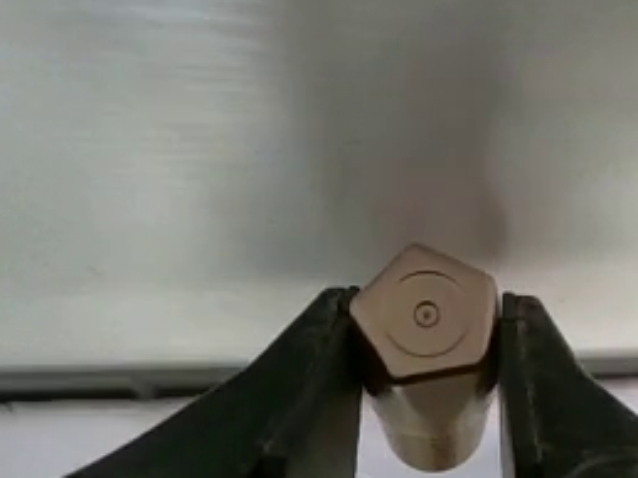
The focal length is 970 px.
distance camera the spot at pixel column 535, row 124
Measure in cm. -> 11.5 centimeters
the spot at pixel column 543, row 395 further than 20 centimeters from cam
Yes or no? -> No
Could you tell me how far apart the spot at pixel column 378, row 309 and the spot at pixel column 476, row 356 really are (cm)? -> 1.5 centimeters
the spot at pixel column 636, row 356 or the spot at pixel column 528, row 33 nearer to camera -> The spot at pixel column 528, row 33
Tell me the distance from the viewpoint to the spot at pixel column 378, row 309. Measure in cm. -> 13.1 centimeters
